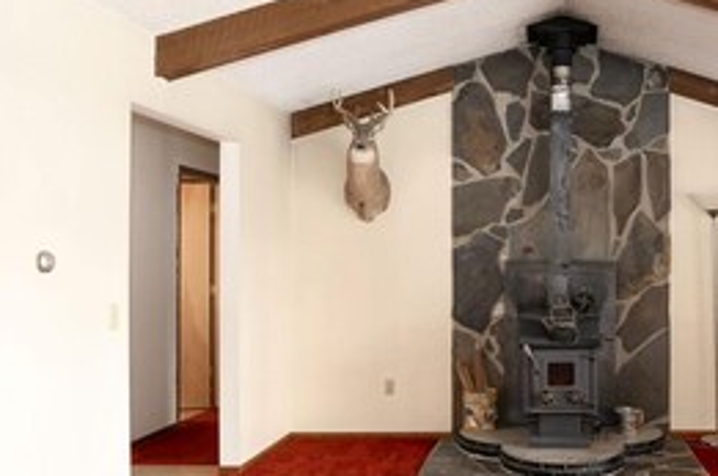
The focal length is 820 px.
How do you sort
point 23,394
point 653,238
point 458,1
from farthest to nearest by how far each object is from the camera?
point 653,238 > point 458,1 > point 23,394

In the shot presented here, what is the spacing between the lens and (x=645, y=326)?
5447 mm

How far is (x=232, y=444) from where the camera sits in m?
5.13

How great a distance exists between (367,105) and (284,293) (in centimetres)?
140

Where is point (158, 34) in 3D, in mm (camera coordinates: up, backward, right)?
(951, -4118, -887)

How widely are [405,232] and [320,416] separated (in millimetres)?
1425

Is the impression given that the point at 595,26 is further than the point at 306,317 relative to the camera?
No

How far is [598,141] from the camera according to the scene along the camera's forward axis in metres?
5.55

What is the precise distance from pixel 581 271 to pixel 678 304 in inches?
29.6

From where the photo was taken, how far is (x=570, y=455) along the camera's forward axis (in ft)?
15.2

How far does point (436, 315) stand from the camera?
577 cm

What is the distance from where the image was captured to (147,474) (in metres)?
5.17

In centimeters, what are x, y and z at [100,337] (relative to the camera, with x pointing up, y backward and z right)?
(-41, -371, -101)

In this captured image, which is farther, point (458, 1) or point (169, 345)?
point (169, 345)

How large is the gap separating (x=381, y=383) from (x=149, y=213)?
1.98m

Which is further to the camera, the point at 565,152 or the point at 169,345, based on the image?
the point at 169,345

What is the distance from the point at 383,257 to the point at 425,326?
1.85 ft

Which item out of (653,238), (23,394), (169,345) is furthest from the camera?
(169,345)

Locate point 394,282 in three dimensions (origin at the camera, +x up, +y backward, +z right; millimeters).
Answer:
(-308, -5844, 286)

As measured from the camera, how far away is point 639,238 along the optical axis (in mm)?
5458

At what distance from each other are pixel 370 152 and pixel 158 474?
2.27 metres

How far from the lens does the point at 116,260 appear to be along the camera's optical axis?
3.81 meters

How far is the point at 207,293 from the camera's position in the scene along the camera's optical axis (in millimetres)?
7002
